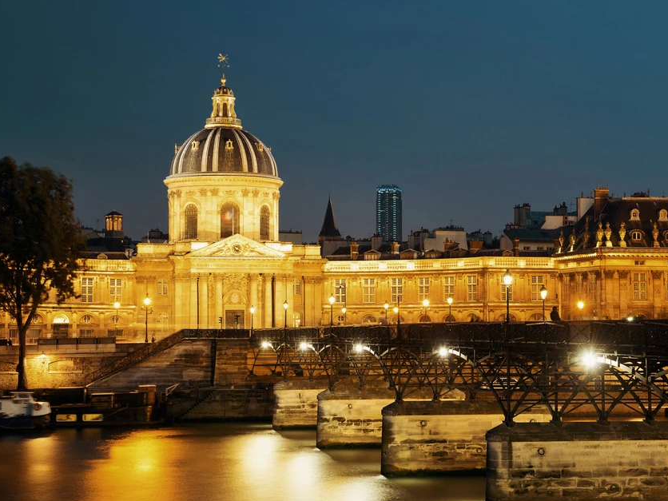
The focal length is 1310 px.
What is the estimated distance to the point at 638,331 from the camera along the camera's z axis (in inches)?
1378

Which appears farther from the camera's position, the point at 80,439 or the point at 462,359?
the point at 80,439

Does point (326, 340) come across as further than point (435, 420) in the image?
Yes

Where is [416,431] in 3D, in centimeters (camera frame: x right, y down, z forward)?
(327, 714, 5188)

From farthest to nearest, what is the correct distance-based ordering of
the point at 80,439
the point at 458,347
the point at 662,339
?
the point at 80,439
the point at 458,347
the point at 662,339

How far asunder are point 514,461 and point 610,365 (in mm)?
4854

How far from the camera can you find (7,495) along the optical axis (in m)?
51.3

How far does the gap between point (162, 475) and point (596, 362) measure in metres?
24.5

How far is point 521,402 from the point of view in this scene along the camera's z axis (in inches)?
1615

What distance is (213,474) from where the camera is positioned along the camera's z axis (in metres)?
56.7

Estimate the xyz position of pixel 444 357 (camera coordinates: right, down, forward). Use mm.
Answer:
(4476, 4331, 53088)

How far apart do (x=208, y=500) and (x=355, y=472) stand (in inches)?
293

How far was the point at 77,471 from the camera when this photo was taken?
57.5 m

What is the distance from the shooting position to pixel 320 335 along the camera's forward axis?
76377 millimetres

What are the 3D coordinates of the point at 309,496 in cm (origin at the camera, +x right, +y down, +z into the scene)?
(-94, 948, 5062)

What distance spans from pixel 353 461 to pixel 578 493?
19885mm

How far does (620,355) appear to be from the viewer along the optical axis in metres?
36.1

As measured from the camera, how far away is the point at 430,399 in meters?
58.7

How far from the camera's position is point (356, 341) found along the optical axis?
6302 centimetres

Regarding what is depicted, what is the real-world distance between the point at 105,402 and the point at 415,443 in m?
31.4

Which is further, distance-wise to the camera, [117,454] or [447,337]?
[117,454]

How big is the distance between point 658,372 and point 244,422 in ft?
159

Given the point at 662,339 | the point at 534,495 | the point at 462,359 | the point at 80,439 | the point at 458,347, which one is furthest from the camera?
the point at 80,439
